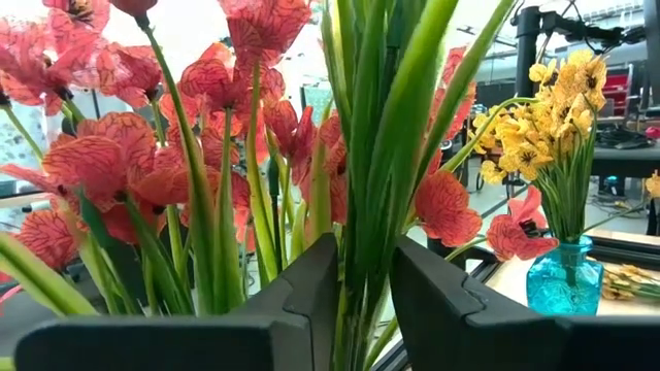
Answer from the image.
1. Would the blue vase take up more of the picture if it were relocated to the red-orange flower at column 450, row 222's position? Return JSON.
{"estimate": "yes"}
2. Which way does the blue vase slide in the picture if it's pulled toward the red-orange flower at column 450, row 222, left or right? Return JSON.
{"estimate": "left"}
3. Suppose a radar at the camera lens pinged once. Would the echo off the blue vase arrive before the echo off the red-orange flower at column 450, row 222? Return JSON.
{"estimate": "no"}
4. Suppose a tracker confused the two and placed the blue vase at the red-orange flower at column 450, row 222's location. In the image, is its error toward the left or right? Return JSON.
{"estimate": "left"}
